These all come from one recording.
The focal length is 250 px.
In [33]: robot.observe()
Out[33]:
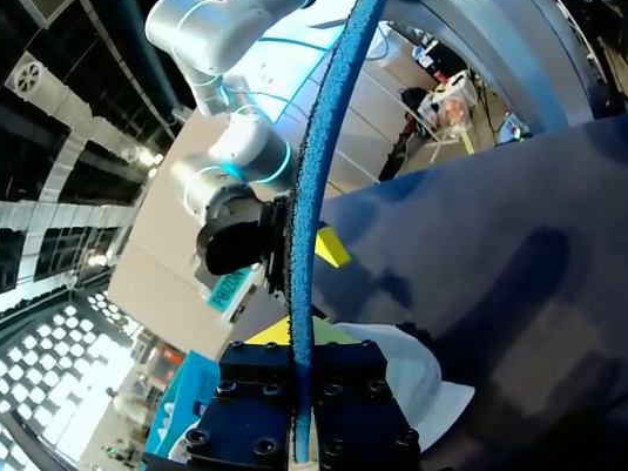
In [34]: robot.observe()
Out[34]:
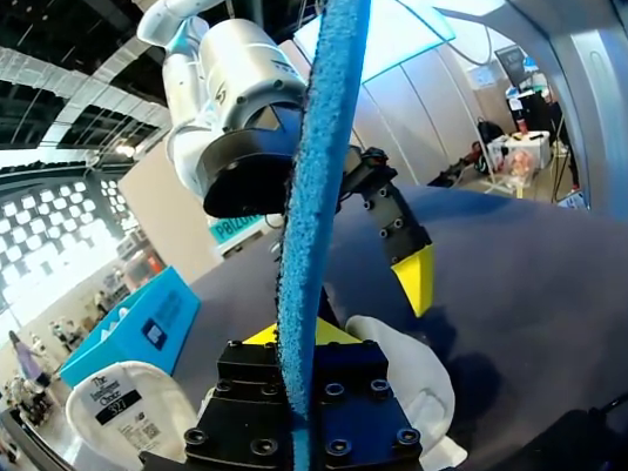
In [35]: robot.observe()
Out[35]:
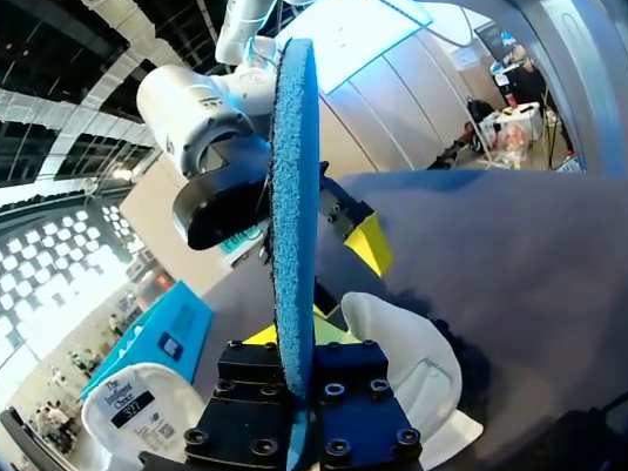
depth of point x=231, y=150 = 0.2 metres.
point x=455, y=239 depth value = 0.3 metres.
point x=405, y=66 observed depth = 1.9 metres.
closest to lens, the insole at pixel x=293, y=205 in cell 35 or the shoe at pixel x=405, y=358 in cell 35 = The insole.
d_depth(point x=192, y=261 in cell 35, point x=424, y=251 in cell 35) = 2.1 metres.
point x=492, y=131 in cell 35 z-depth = 1.6 metres.
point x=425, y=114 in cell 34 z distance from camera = 2.0 metres.
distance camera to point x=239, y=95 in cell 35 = 0.3 metres.
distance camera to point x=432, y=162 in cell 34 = 2.2 metres.
